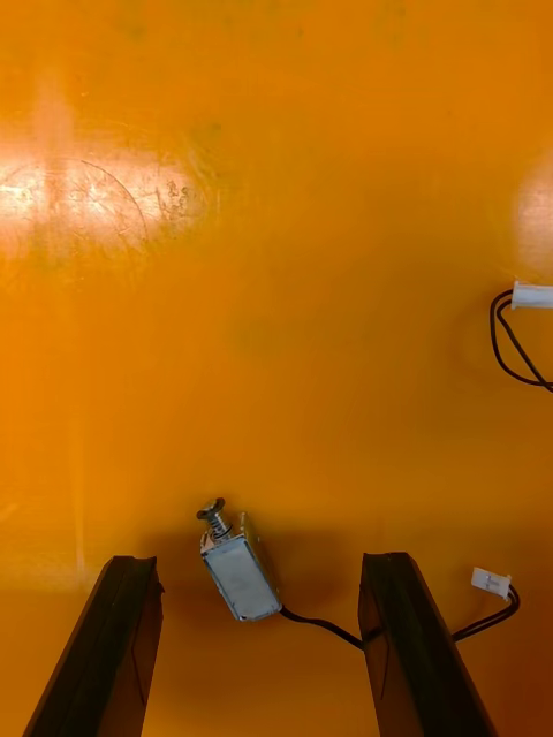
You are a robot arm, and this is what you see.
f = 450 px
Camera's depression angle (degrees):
75
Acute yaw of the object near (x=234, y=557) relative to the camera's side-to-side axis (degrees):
67
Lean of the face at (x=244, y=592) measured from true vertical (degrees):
88
